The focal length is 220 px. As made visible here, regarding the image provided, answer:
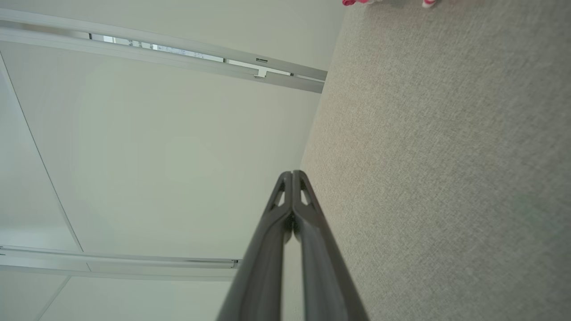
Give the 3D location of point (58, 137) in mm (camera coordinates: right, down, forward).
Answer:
(-791, -77, 742)

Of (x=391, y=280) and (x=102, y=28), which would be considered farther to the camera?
(x=102, y=28)

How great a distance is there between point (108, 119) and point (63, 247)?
782mm

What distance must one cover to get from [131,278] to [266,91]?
3.877 ft

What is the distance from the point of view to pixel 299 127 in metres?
0.812

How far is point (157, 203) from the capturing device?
933 mm

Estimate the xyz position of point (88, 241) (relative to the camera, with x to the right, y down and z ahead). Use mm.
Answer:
(-922, 390, 1003)

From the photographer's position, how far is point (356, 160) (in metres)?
0.255

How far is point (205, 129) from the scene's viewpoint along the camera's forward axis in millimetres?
782

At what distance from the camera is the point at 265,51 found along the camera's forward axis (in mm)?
672

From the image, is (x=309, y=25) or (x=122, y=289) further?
(x=122, y=289)

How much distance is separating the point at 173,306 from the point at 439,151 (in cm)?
126.7

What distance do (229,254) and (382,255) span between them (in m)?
1.111

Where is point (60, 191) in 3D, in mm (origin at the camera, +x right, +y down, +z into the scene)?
(-902, 132, 853)

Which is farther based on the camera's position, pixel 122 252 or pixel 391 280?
pixel 122 252

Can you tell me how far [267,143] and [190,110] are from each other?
291 millimetres

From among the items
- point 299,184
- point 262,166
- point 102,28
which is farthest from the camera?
point 262,166

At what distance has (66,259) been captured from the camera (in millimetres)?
1036

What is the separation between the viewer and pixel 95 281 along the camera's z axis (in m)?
1.077

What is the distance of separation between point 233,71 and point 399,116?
612mm

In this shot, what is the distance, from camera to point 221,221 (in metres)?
1.024

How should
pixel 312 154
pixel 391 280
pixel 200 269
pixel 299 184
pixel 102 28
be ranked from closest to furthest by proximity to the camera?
pixel 299 184 → pixel 391 280 → pixel 312 154 → pixel 102 28 → pixel 200 269

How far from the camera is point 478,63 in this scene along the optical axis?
0.433 ft
